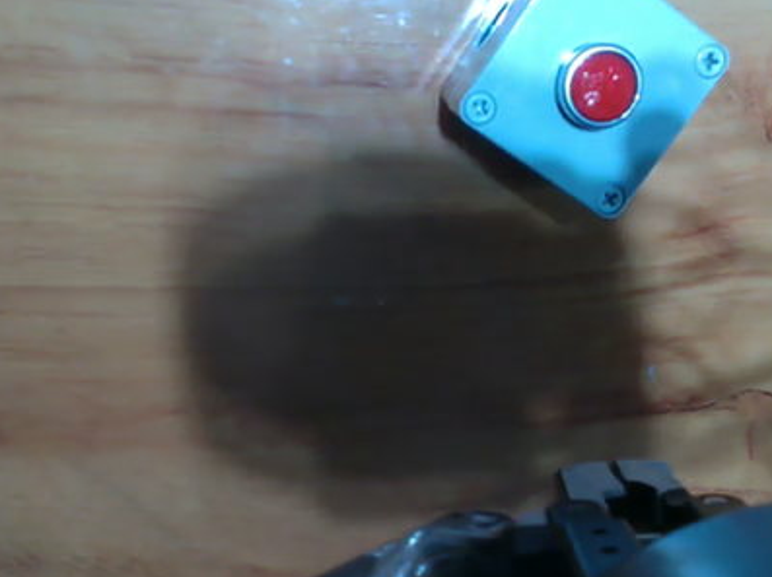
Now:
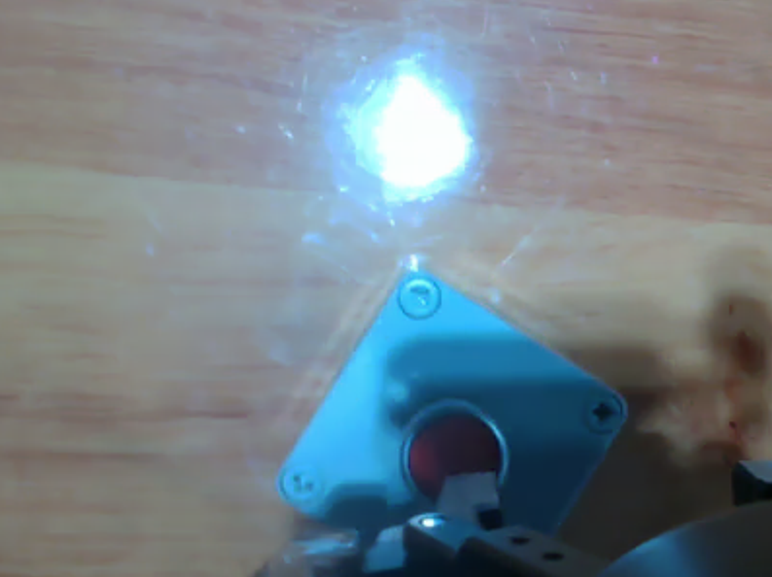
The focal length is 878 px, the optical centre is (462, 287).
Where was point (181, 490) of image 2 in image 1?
[334, 145]
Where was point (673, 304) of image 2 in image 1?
[741, 2]
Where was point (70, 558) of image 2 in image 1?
[245, 197]
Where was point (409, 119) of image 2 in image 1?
out of view
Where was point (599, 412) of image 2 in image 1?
[708, 61]
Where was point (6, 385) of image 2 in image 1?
[189, 48]
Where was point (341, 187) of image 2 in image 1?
out of view
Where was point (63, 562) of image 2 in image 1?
[239, 200]
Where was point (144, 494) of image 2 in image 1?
[304, 147]
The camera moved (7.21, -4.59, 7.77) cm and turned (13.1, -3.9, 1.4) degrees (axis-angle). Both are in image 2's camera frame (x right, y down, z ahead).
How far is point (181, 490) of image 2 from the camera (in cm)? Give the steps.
In image 1: (334, 145)
Lens distortion: small
Corrected for the turn = (334, 145) rotated by (-13.1, 3.9, -1.4) degrees = (395, 350)
Disparity in x = 395 - 181 = 214 px
Pixels from centre = 395 - 462 = -67 px
Depth = (focal length * move right - pixels from centre * move ahead) / disparity = (878 * 7.21 - (-67) * 7.77) / 214 = (6330.38 - (-520.59)) / 214 = 6850.97 / 214 = 32.0 cm
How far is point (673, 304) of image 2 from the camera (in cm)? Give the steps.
In image 1: (741, 2)
Lens distortion: small
Corrected for the turn = (741, 2) rotated by (-13.1, 3.9, -1.4) degrees = (789, 201)
Disparity in x = 789 - 673 = 116 px
Pixels from centre = 789 - 462 = 327 px
Depth = (focal length * move right - pixels from centre * move ahead) / disparity = (878 * 7.21 - 327 * 7.77) / 116 = (6330.38 - 2540.79) / 116 = 3789.59 / 116 = 32.7 cm
